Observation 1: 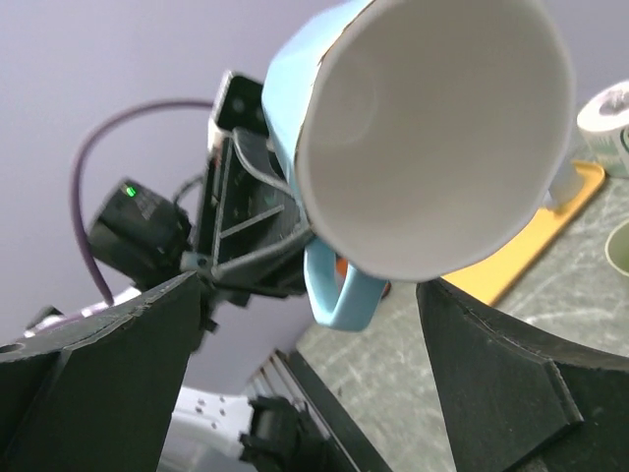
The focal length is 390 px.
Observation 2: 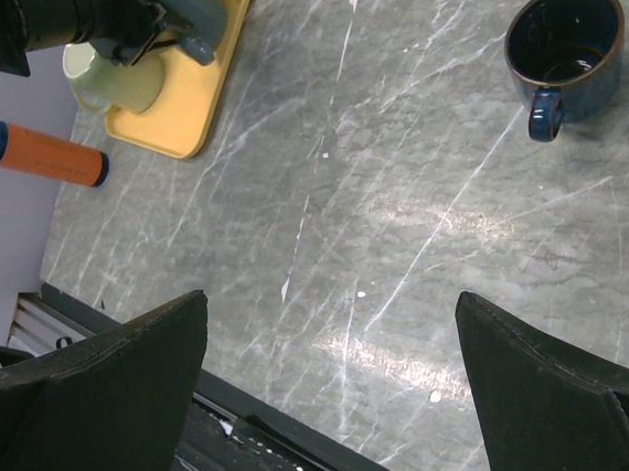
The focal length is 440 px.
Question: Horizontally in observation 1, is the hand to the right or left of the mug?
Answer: left

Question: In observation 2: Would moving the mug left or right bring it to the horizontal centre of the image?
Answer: left

